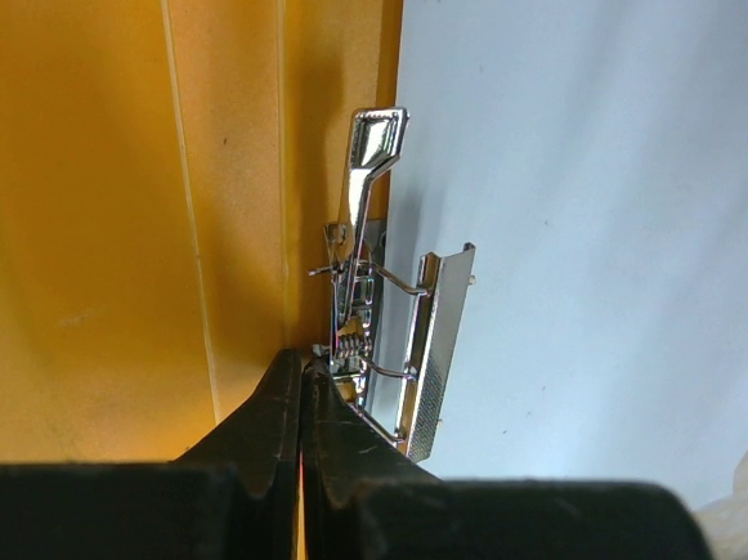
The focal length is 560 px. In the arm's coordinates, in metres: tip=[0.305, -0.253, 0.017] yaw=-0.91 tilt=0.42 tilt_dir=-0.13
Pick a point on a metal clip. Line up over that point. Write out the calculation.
Metal clip: at (355, 234)
Where the gripper would land: (298, 367)
Error right in the picture ≈ 0.011 m
Error up in the picture ≈ 0.041 m
Picture right, in the arm's axes = (cos(yaw), sin(yaw)) = (cos(-0.91), sin(-0.91)) = (0.614, -0.790)
Picture up, in the arm's axes = (-sin(yaw), cos(yaw)) = (0.790, 0.614)
Move = error right · picture right + error up · picture up = 0.011 · (0.614, -0.790) + 0.041 · (0.790, 0.614) = (0.039, 0.016) m
Target = tip + move = (0.305, -0.253) + (0.039, 0.016) = (0.344, -0.237) m
Distance to move = √(0.039² + 0.016²) = 0.042 m
Lined up to begin with (within 0.02 m)? 0.042 ≥ 0.02, so no
